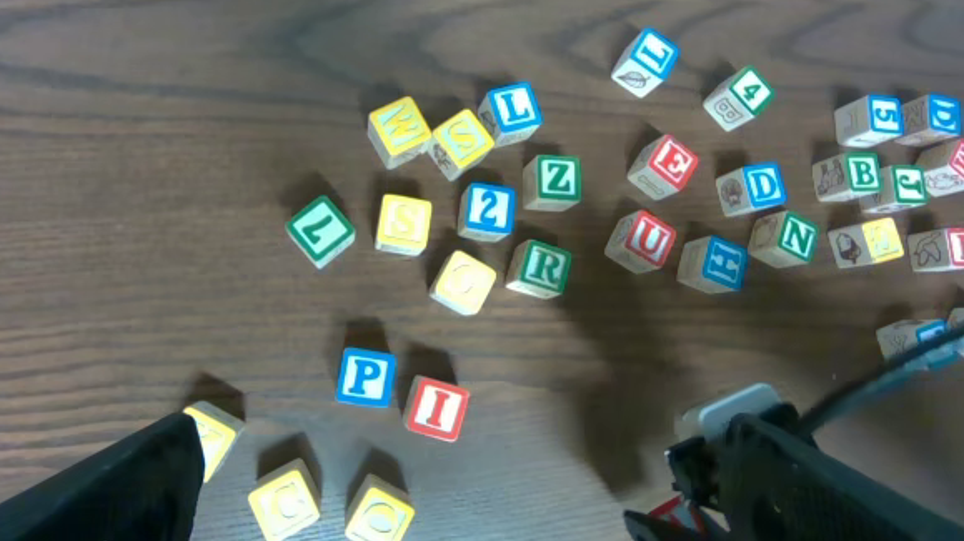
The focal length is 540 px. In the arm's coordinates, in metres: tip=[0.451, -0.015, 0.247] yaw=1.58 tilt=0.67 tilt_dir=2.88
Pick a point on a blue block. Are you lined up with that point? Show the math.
Blue block: at (368, 365)
Spot straight below the gripper: (372, 385)
Gap right in the picture ≈ -0.002 m
Gap up in the picture ≈ 0.012 m
Picture right, in the arm's axes = (cos(yaw), sin(yaw)) = (cos(1.58), sin(1.58)) = (-0.009, 1.000)
Picture up, in the arm's axes = (-sin(yaw), cos(yaw)) = (-1.000, -0.009)
Move = gap right × picture right + gap up × picture up = -0.002 × (-0.009, 1.000) + 0.012 × (-1.000, -0.009) = (-0.012, -0.002) m
New position = tip + move = (0.451, -0.015) + (-0.012, -0.002) = (0.439, -0.017) m
Distance to move = √((-0.012)² + (-0.002)²) = 0.012 m
Lined up (within 0.02 m)? 0.012 < 0.02, so yes
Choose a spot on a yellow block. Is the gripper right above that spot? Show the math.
Yellow block: at (282, 501)
Spot straight below the gripper: (372, 385)
Gap right in the picture ≈ -0.047 m
Gap up in the picture ≈ -0.062 m
Picture right, in the arm's axes = (cos(yaw), sin(yaw)) = (cos(1.58), sin(1.58)) = (-0.009, 1.000)
Picture up, in the arm's axes = (-sin(yaw), cos(yaw)) = (-1.000, -0.009)
Move = gap right × picture right + gap up × picture up = -0.047 × (-0.009, 1.000) + (-0.062) × (-1.000, -0.009) = (0.062, -0.046) m
New position = tip + move = (0.451, -0.015) + (0.062, -0.046) = (0.513, -0.061) m
Distance to move = √(0.062² + (-0.046)²) = 0.077 m
Lined up (within 0.02 m)? 0.077 ≥ 0.02, so no
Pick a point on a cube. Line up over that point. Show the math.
Cube: at (645, 64)
Spot straight below the gripper: (372, 385)
Gap right in the picture ≈ 0.182 m
Gap up in the picture ≈ 0.220 m
Picture right, in the arm's axes = (cos(yaw), sin(yaw)) = (cos(1.58), sin(1.58)) = (-0.009, 1.000)
Picture up, in the arm's axes = (-sin(yaw), cos(yaw)) = (-1.000, -0.009)
Move = gap right × picture right + gap up × picture up = 0.182 × (-0.009, 1.000) + 0.220 × (-1.000, -0.009) = (-0.222, 0.180) m
New position = tip + move = (0.451, -0.015) + (-0.222, 0.180) = (0.229, 0.165) m
Distance to move = √((-0.222)² + 0.180²) = 0.286 m
Lined up before the move (within 0.02 m)? 0.286 ≥ 0.02, so no
